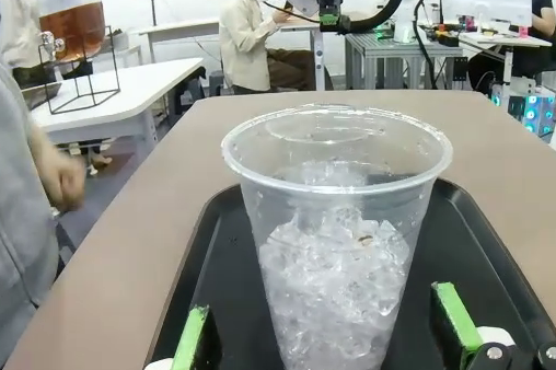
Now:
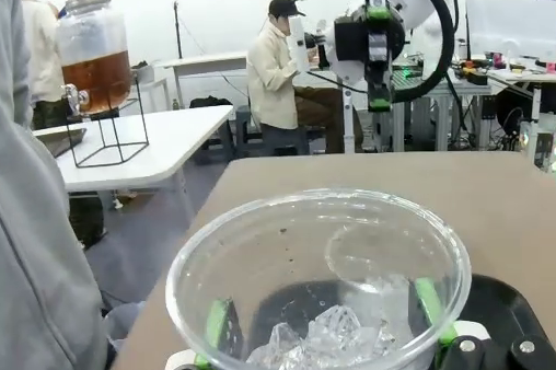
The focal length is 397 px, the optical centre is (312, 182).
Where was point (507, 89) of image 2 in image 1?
[480, 53]
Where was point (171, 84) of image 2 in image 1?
[145, 51]
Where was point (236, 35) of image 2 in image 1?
[211, 2]
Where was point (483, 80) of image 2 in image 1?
[454, 42]
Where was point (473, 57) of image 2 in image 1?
[446, 21]
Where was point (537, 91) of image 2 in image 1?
[509, 54]
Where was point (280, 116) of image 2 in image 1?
[253, 78]
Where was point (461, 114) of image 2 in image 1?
[432, 76]
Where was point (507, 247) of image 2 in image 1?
[456, 159]
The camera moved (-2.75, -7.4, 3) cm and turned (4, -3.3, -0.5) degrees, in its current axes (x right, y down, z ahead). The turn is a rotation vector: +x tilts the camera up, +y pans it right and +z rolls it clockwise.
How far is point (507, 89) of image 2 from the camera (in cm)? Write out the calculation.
Match in image 1: (480, 53)
Lens distortion: too large to triangulate
Depth ≈ 253.8 cm
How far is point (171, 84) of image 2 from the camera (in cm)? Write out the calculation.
Match in image 1: (145, 51)
Lens distortion: too large to triangulate
Depth ≈ 317.2 cm
